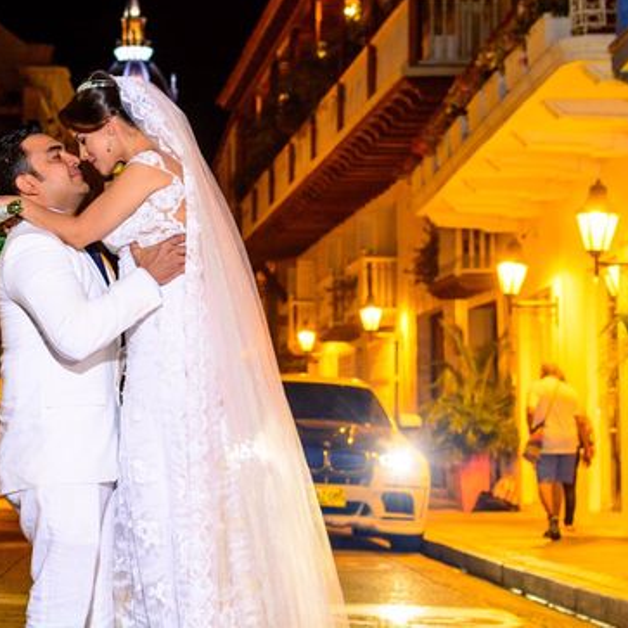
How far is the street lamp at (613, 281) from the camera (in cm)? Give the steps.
Edges: (614, 264), (612, 297)
Real size ≈ 33.6 cm
Apparent size = sqrt((614 - 612)^2 + (297 - 264)^2) = 33 px
Focal length ≈ 1890 px
Depth = focal length * real size / apparent size = 1890 * 33.6 / 33 = 1924.4 cm
